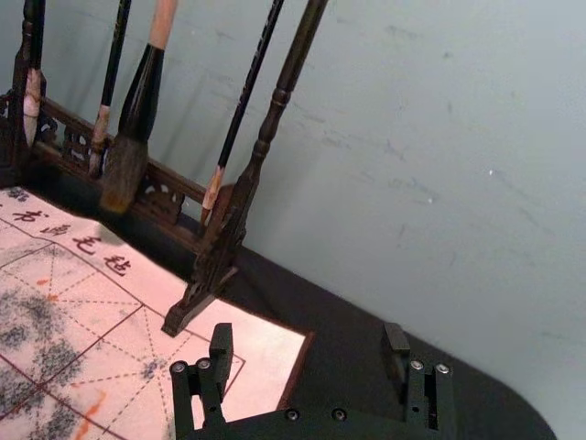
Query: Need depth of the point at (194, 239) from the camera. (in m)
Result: 0.32
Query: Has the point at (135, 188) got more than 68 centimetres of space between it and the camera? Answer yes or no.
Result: No.
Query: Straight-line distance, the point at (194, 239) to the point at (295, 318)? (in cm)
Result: 13
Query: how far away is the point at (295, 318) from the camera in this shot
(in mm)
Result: 367
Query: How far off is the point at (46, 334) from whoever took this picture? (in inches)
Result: 10
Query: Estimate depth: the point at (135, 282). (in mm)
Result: 324
